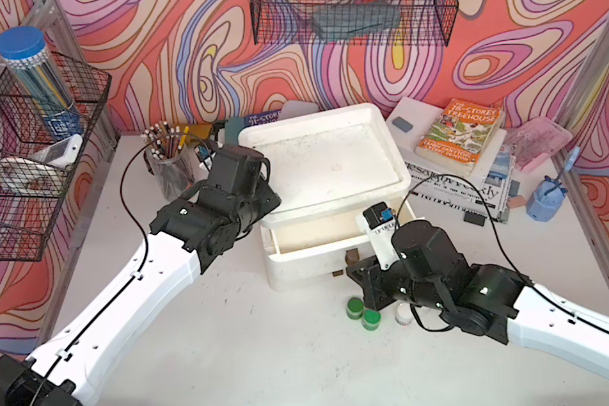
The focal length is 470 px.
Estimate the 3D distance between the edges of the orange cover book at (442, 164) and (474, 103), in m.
0.198
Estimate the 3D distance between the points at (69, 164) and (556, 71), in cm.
107.4
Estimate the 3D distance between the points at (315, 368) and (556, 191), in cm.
60.8
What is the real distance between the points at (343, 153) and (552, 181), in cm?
46.6
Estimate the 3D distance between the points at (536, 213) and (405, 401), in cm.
50.9
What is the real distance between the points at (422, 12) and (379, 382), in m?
0.758
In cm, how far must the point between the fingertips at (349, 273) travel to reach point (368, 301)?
10.3
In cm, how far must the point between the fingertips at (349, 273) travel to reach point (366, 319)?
15.6
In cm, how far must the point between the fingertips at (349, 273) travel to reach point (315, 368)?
21.7
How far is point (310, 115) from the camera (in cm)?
87.4
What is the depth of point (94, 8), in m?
0.987
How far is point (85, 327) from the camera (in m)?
0.441
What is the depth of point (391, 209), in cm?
67.3
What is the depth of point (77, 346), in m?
0.432
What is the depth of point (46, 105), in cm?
77.2
